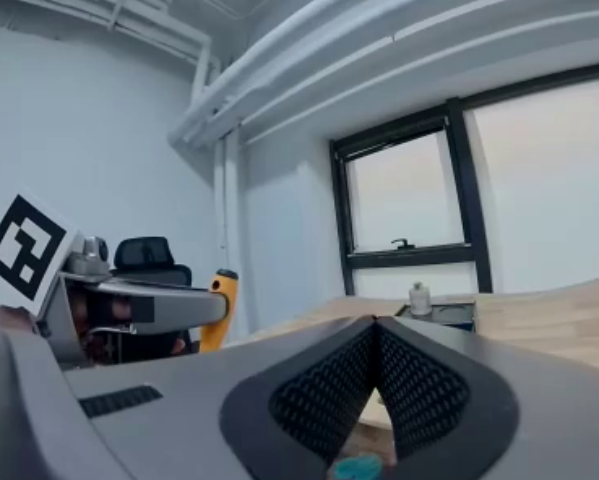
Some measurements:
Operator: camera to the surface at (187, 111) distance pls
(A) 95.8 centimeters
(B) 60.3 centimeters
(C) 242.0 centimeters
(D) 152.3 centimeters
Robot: D
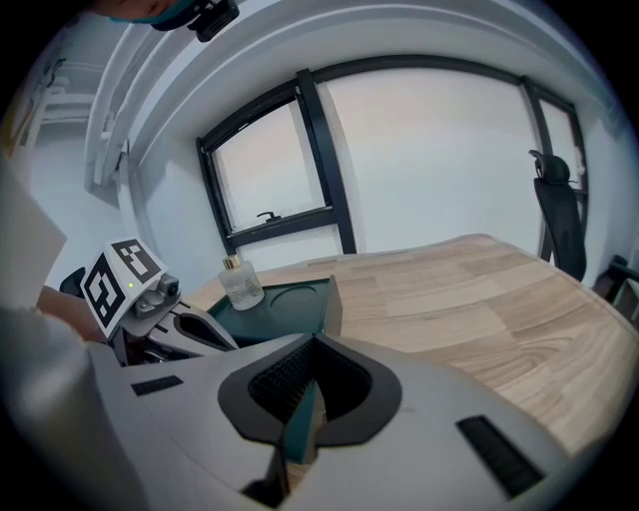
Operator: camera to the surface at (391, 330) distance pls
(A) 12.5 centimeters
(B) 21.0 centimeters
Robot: B
